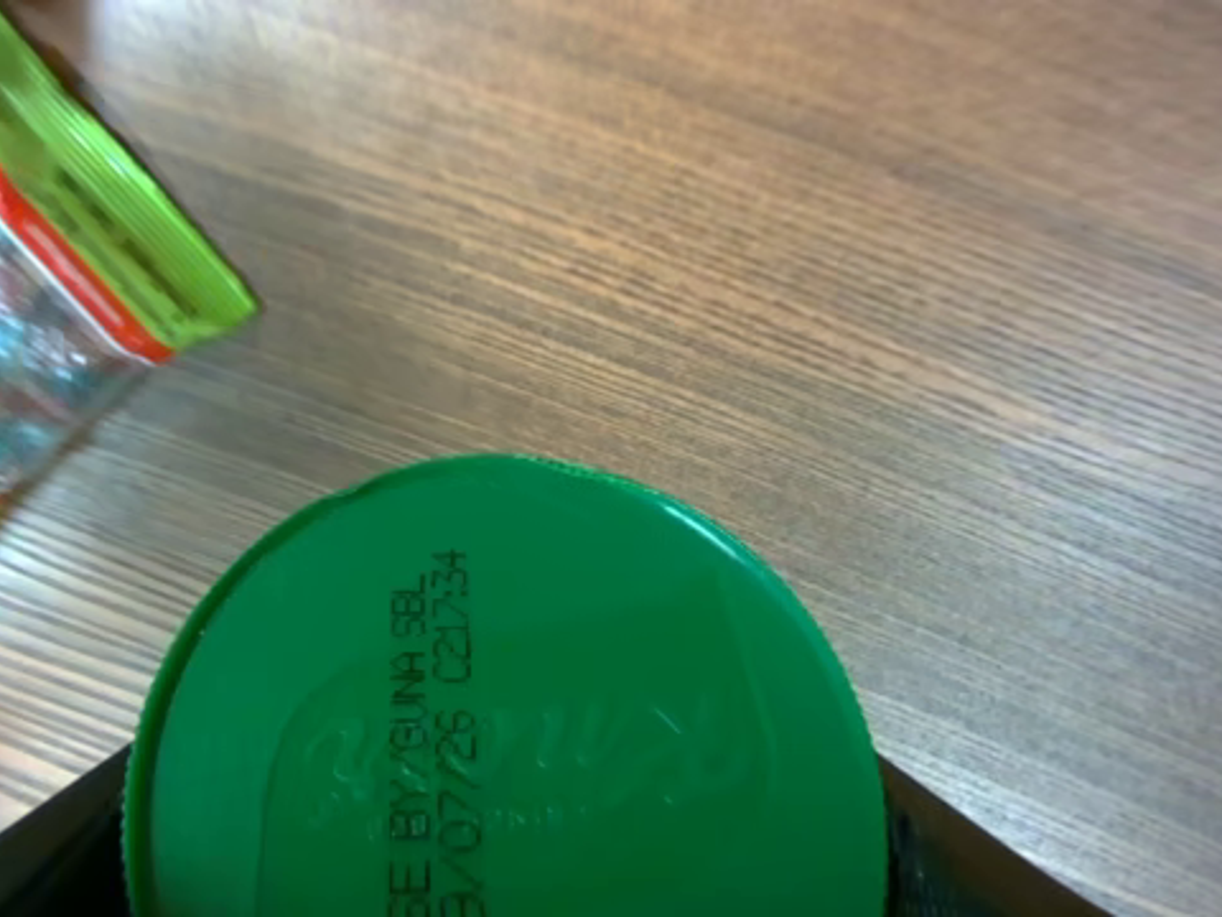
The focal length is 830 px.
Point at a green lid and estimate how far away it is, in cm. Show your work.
Position in the image: (502, 714)
Opposite edges: (154, 686), (849, 686)
Apparent size = 849 - 154 = 695 px
Real size ≈ 6.0 cm
Depth = focal length × real size / apparent size = 830 × 6.0 / 695 = 7.2 cm
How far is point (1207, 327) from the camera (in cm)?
20.8
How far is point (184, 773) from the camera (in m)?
0.067
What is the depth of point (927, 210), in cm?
20.7
